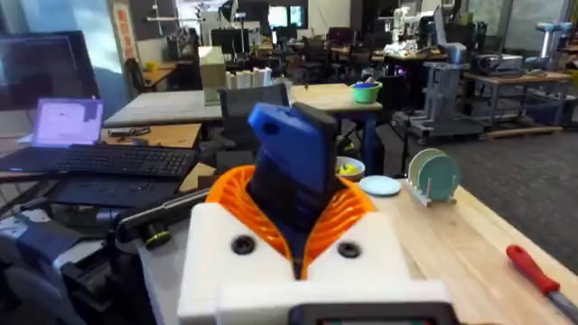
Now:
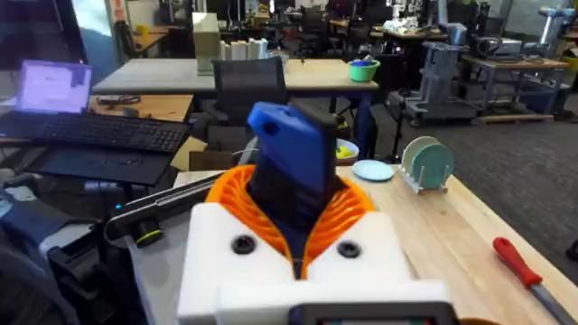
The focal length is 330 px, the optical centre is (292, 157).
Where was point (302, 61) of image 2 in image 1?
[306, 87]
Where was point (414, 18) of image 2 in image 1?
[414, 41]
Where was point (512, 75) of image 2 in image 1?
[516, 90]
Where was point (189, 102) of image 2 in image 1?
[197, 130]
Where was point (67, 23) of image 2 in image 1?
[80, 63]
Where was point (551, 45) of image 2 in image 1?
[552, 58]
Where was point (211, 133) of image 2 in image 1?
[219, 158]
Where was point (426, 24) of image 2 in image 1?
[426, 46]
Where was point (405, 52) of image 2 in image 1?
[407, 74]
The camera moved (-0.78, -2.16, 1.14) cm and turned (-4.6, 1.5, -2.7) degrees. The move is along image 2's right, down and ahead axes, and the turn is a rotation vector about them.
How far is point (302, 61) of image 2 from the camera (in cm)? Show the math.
In image 1: (306, 87)
Lens distortion: small
With the camera's turn undone = (306, 87) rotated by (4.6, -1.5, 2.7) degrees = (302, 59)
Disparity in y = 59 − 61 = -2 px, too small to triangulate
Depth ≈ 297.0 cm
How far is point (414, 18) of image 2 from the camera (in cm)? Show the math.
In image 1: (414, 41)
Lens distortion: small
With the camera's turn undone = (414, 41) rotated by (4.6, -1.5, 2.7) degrees = (414, 18)
Disparity in x = 414 − 414 = 0 px, too small to triangulate
Depth ≈ 463.9 cm
